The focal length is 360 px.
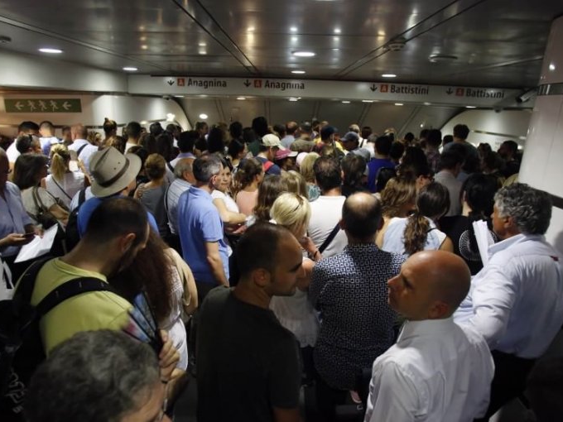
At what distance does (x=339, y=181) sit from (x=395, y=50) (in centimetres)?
218

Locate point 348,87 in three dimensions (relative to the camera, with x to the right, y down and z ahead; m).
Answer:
(1.69, -3.15, 9.10)

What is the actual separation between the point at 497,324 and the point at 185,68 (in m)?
7.34

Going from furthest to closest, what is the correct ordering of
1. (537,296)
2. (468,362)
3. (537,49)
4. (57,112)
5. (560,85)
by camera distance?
(57,112), (537,49), (560,85), (537,296), (468,362)

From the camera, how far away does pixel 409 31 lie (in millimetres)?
3262

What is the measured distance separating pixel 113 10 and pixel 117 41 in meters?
1.70

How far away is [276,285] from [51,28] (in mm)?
3559

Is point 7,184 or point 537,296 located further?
point 7,184

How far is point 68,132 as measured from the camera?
7276mm

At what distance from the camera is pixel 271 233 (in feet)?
5.07

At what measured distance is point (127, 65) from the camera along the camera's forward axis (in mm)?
6909

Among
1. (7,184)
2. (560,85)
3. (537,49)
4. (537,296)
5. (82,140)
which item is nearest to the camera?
(537,296)

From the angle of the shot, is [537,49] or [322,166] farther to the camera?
[537,49]

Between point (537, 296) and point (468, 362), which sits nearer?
point (468, 362)

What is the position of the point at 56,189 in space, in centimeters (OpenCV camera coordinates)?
(-271, -26, 420)

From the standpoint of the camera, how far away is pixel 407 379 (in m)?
1.36

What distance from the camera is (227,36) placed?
378 centimetres

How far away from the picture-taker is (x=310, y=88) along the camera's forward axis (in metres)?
9.18

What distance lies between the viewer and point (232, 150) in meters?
5.39

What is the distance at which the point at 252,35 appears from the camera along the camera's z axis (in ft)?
12.2

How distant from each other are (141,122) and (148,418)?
10566 millimetres

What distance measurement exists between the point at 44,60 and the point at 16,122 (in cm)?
378

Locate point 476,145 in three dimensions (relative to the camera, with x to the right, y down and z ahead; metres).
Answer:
(6.30, -2.13, 11.72)
